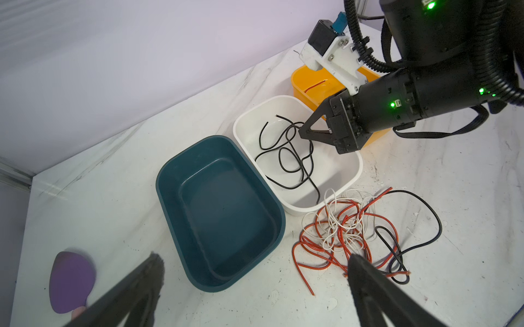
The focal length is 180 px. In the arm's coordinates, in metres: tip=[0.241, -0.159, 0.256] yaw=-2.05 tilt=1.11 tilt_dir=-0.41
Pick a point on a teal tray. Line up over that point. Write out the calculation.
Teal tray: pixel (169, 176)
Spot straight below the gripper: (278, 293)
Offset right in the picture: about -0.200 m
Offset up in the picture: about 0.185 m
Picture right, in the arm's axes = (cos(yaw), sin(yaw)) = (cos(-2.05), sin(-2.05)) = (-0.461, -0.887)
Picture up, in the arm's axes = (-sin(yaw), cos(yaw)) = (0.887, -0.461)
Move = offset right * picture right + offset up * picture up = -0.200 * (-0.461, -0.887) + 0.185 * (0.887, -0.461) = (0.256, 0.092) m
Goal = tip + move = (0.241, -0.159) + (0.256, 0.092) = (0.497, -0.067) m
Distance to move = sqrt(0.256^2 + 0.092^2) = 0.272 m
Lined up before the move (within 0.02 m)? 0.272 >= 0.02, so no
